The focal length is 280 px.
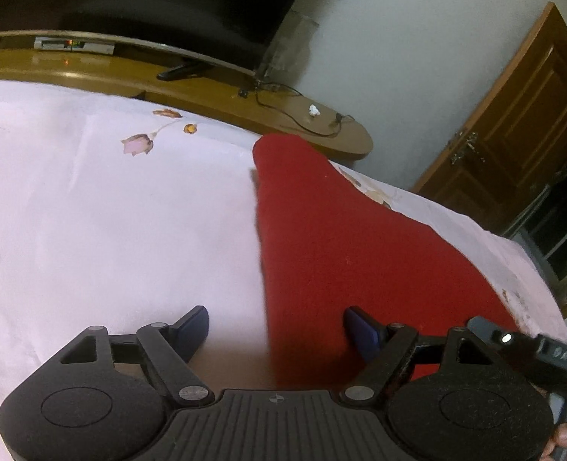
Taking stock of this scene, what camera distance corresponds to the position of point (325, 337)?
14.6 cm

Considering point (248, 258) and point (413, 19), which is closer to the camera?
point (248, 258)

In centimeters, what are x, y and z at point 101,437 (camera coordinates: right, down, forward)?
(-3.7, 4.1, 3.6)

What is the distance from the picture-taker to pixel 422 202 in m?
0.498

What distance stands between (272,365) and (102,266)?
0.371ft

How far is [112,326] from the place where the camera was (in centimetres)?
11.9

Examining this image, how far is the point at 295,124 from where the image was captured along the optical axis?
0.700 meters

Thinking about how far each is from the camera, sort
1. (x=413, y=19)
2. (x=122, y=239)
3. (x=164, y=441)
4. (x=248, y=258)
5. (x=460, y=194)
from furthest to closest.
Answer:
(x=460, y=194)
(x=413, y=19)
(x=248, y=258)
(x=122, y=239)
(x=164, y=441)

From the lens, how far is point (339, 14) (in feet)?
2.523

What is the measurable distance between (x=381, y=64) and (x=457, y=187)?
713 millimetres

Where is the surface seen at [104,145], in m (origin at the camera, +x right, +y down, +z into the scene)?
(-0.158, -0.078, 0.207)

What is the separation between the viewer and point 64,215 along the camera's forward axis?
0.145 meters

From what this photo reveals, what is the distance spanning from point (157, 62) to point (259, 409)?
0.821 metres

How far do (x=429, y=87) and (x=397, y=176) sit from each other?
0.492 metres

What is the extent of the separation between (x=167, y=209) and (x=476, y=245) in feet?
1.983

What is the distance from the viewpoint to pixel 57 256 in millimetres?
125

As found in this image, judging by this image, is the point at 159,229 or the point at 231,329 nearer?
the point at 231,329

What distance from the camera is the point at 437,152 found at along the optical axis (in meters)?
1.256

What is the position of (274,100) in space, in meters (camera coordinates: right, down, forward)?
(-0.025, -0.379, 0.763)

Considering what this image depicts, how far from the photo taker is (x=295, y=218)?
0.203 m

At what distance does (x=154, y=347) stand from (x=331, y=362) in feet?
0.307

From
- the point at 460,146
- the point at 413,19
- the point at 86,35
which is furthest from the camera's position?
the point at 460,146
